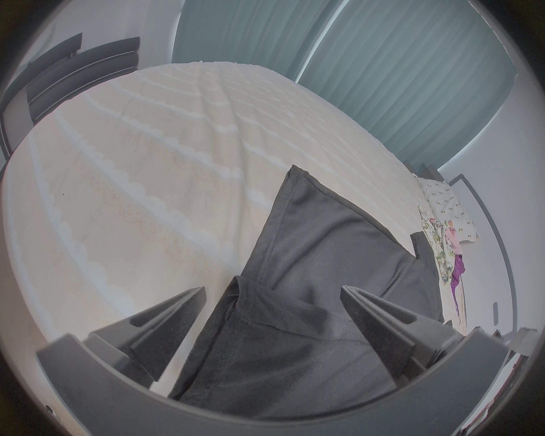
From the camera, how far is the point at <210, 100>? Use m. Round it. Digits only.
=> 0.24
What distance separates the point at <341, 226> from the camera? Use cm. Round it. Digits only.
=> 19
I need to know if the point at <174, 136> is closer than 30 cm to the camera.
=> yep
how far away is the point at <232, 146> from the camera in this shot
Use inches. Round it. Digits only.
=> 7
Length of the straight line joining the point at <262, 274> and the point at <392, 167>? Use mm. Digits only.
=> 915
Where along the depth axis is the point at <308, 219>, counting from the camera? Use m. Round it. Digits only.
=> 0.17
